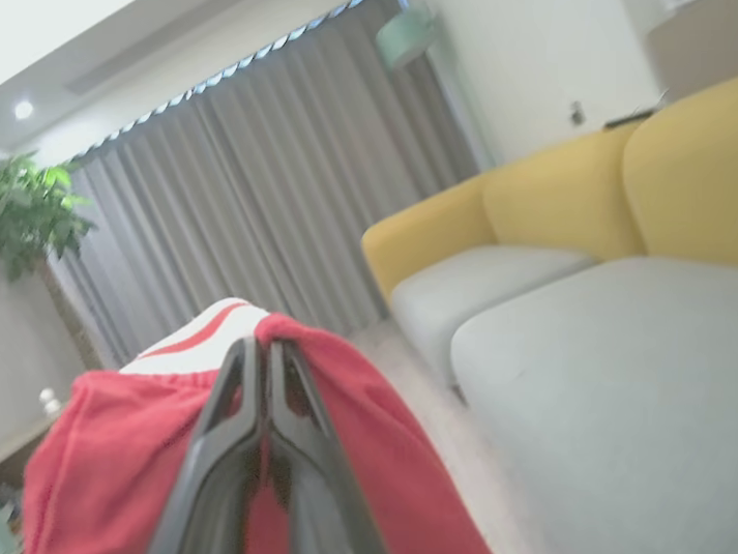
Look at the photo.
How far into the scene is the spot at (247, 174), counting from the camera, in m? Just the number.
3.604
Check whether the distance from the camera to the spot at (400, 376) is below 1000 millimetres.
no
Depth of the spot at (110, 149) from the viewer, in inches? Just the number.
138.0
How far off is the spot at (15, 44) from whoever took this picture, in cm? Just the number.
249.9
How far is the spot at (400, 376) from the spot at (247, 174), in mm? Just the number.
1979
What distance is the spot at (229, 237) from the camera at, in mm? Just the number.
3619
